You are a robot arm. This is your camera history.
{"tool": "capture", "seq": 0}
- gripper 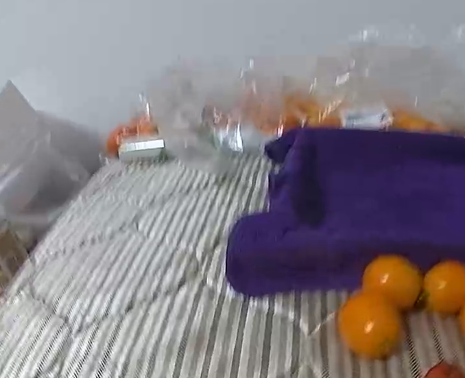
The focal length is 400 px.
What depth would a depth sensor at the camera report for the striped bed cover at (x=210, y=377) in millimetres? 190
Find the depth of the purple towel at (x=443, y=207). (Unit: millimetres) 301
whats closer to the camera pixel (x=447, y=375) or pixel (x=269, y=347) pixel (x=447, y=375)
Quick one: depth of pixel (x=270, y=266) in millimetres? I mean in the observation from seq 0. 230
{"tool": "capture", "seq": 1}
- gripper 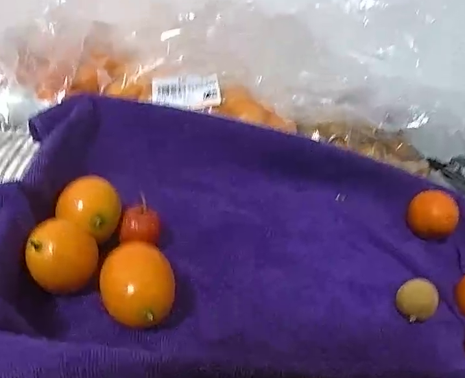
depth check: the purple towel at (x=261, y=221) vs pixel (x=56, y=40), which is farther pixel (x=56, y=40)
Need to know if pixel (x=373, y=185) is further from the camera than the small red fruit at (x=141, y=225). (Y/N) Y
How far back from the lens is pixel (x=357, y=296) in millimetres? 211
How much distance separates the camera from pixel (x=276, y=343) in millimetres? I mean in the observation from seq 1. 169
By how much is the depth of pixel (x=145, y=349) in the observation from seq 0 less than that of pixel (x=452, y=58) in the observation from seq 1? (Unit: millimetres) 216
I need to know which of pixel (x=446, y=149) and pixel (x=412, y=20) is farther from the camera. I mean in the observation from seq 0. pixel (x=412, y=20)
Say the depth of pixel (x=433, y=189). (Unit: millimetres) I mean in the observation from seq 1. 322
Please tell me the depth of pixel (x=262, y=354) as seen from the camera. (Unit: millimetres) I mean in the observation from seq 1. 162
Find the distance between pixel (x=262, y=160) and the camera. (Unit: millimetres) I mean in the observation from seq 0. 437
